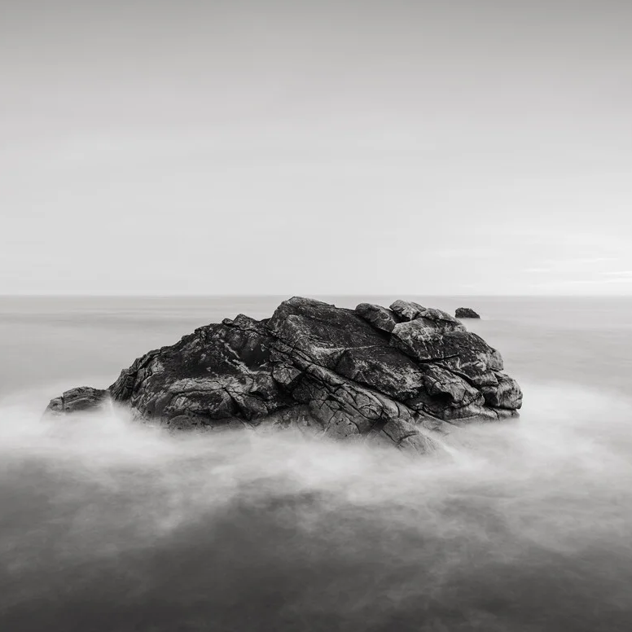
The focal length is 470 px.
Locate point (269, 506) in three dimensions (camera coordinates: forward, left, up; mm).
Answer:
(10013, 956, -4030)

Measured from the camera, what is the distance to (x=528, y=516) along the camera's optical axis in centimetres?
958

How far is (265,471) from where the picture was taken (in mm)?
11612

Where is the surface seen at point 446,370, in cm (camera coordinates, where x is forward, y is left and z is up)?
(1460, -407, -175)

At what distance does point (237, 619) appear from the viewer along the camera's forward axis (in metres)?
6.72

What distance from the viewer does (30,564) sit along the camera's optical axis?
8002mm

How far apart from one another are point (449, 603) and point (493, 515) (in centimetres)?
306

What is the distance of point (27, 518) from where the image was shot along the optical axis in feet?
31.5

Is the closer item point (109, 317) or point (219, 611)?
point (219, 611)

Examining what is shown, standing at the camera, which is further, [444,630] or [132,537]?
[132,537]

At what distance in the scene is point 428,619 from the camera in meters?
6.70

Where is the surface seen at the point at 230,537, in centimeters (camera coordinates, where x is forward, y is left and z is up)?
(885, 158, -411)

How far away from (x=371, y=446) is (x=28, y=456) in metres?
9.22

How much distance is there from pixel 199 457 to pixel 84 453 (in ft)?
10.7

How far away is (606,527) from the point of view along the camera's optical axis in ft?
30.0

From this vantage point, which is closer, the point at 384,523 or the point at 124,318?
the point at 384,523

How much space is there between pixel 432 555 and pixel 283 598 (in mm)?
2730

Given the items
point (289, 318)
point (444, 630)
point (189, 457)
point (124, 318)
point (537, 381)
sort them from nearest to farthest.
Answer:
point (444, 630) → point (189, 457) → point (289, 318) → point (537, 381) → point (124, 318)

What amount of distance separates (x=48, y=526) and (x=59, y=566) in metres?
1.62

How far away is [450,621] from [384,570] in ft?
4.45

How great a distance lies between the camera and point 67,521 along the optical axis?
9.46 metres

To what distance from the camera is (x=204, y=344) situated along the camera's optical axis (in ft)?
51.3

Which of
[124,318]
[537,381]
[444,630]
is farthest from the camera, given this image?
[124,318]
